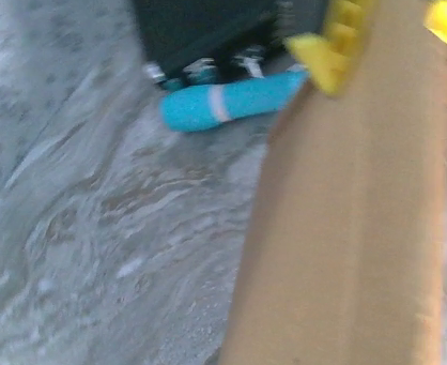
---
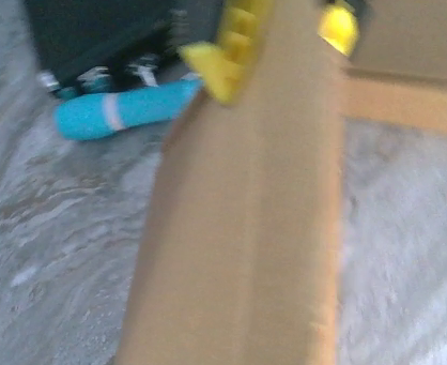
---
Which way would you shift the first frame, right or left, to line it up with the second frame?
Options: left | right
left

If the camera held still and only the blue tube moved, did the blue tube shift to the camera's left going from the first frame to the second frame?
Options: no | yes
yes

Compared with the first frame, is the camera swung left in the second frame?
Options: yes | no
no

